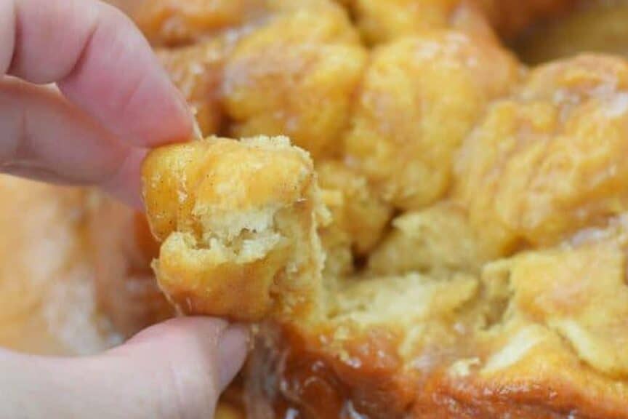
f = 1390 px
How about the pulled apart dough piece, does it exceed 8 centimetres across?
no
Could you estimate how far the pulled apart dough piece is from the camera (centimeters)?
25.2
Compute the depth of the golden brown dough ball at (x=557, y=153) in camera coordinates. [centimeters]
29.8
